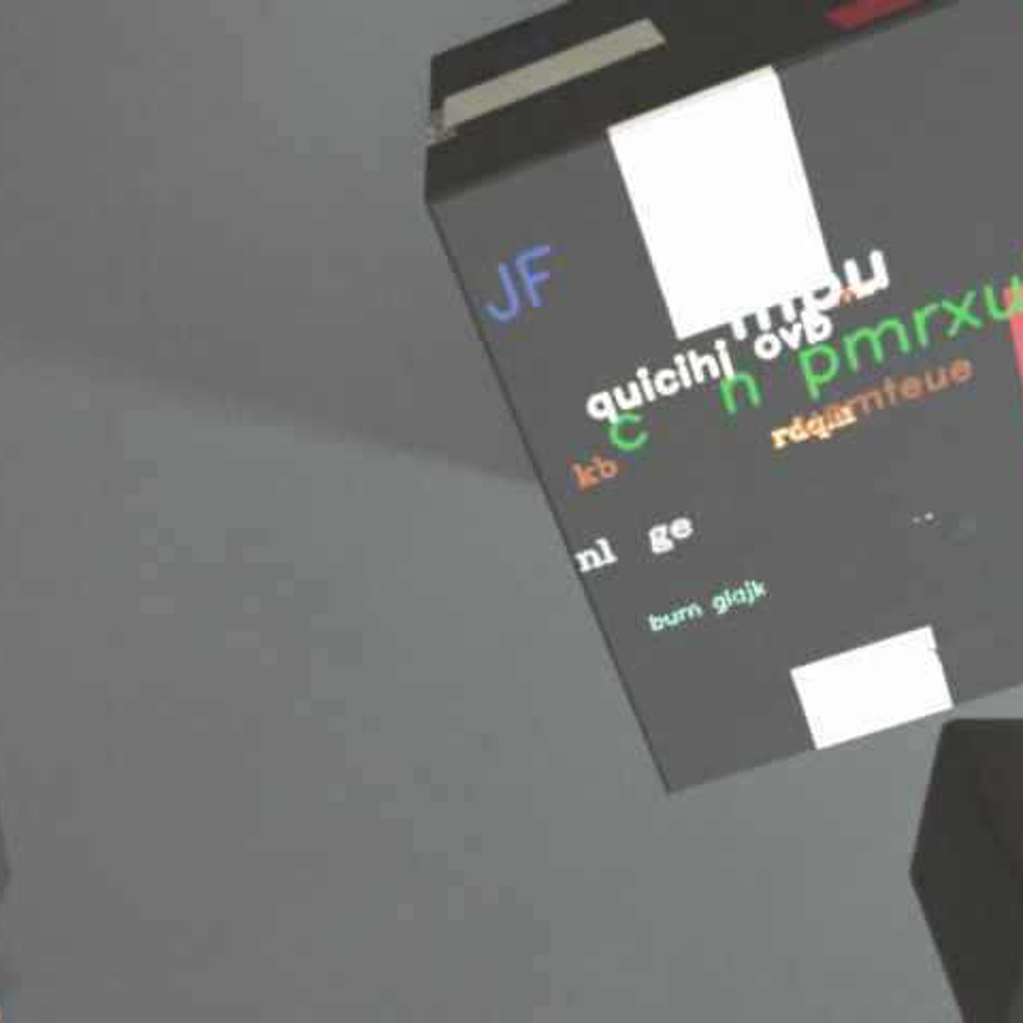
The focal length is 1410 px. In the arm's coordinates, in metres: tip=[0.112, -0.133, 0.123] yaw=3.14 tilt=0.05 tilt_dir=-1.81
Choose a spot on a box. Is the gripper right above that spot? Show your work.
Box: pixel (923, 333)
Going straight down, the gripper lands at: (452, 144)
Error right in the image ≈ 0.060 m
Error up in the image ≈ -0.001 m
Image right, in the arm's axes = (cos(yaw), sin(yaw)) = (cos(3.14), sin(3.14)) = (-1.000, 0.002)
Image up, in the arm's axes = (-sin(yaw), cos(yaw)) = (-0.002, -1.000)
Move = error right · image right + error up · image up = 0.060 · (-1.000, 0.002) + (-0.001) · (-0.002, -1.000) = (-0.060, 0.001) m
Goal = tip + move = (0.112, -0.133) + (-0.060, 0.001) = (0.052, -0.132) m
Length of the move = √((-0.060)² + 0.001²) = 0.060 m
Lined up (within 0.02 m)? 0.060 ≥ 0.02, so no
